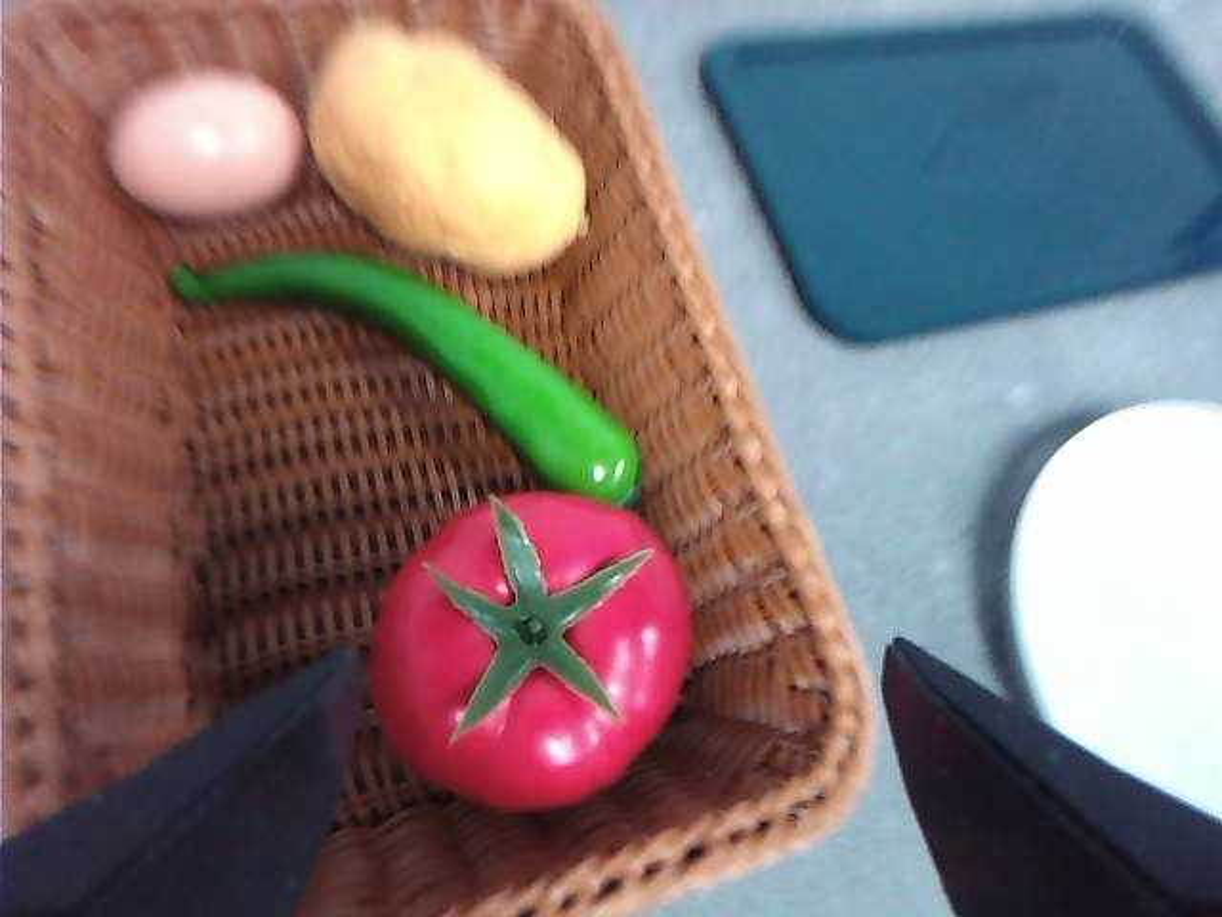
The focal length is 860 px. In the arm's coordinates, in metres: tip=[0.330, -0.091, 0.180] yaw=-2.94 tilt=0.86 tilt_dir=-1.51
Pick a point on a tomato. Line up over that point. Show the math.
Tomato: at (535, 652)
Going straight down, the gripper lands at: (573, 763)
Offset right in the image ≈ -0.011 m
Offset up in the image ≈ 0.023 m
Image right, in the arm's axes = (cos(yaw), sin(yaw)) = (cos(-2.94), sin(-2.94)) = (-0.980, -0.200)
Image up, in the arm's axes = (-sin(yaw), cos(yaw)) = (0.200, -0.980)
Move = offset right · image right + offset up · image up = -0.011 · (-0.980, -0.200) + 0.023 · (0.200, -0.980) = (0.015, -0.020) m
Target = tip + move = (0.330, -0.091) + (0.015, -0.020) = (0.345, -0.111) m
Distance to move = √(0.015² + (-0.020)²) = 0.025 m
Lined up to begin with (within 0.02 m)? 0.025 ≥ 0.02, so no
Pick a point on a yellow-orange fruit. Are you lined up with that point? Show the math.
Yellow-orange fruit: at (447, 146)
Going straight down, the gripper lands at: (573, 763)
Offset right in the image ≈ -0.044 m
Offset up in the image ≈ 0.177 m
Image right, in the arm's axes = (cos(yaw), sin(yaw)) = (cos(-2.94), sin(-2.94)) = (-0.980, -0.200)
Image up, in the arm's axes = (-sin(yaw), cos(yaw)) = (0.200, -0.980)
Move = offset right · image right + offset up · image up = -0.044 · (-0.980, -0.200) + 0.177 · (0.200, -0.980) = (0.079, -0.165) m
Target = tip + move = (0.330, -0.091) + (0.079, -0.165) = (0.409, -0.256) m
Distance to move = √(0.079² + (-0.165)²) = 0.183 m
Lined up (within 0.02 m)? 0.183 ≥ 0.02, so no
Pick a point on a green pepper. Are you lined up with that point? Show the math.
Green pepper: at (432, 344)
Going straight down, the gripper lands at: (573, 763)
Offset right in the image ≈ -0.045 m
Offset up in the image ≈ 0.128 m
Image right, in the arm's axes = (cos(yaw), sin(yaw)) = (cos(-2.94), sin(-2.94)) = (-0.980, -0.200)
Image up, in the arm's axes = (-sin(yaw), cos(yaw)) = (0.200, -0.980)
Move = offset right · image right + offset up · image up = -0.045 · (-0.980, -0.200) + 0.128 · (0.200, -0.980) = (0.070, -0.116) m
Target = tip + move = (0.330, -0.091) + (0.070, -0.116) = (0.400, -0.207) m
Distance to move = √(0.070² + (-0.116)²) = 0.135 m
Lined up (within 0.02 m)? 0.135 ≥ 0.02, so no
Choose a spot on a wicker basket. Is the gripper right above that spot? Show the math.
Wicker basket: at (755, 480)
Going straight down, the gripper lands at: (573, 763)
Offset right in the image ≈ 0.050 m
Offset up in the image ≈ 0.079 m
Image right, in the arm's axes = (cos(yaw), sin(yaw)) = (cos(-2.94), sin(-2.94)) = (-0.980, -0.200)
Image up, in the arm's axes = (-sin(yaw), cos(yaw)) = (0.200, -0.980)
Move = offset right · image right + offset up · image up = 0.050 · (-0.980, -0.200) + 0.079 · (0.200, -0.980) = (-0.033, -0.087) m
Target = tip + move = (0.330, -0.091) + (-0.033, -0.087) = (0.297, -0.178) m
Distance to move = √((-0.033)² + (-0.087)²) = 0.093 m
Lined up (within 0.02 m)? 0.093 ≥ 0.02, so no
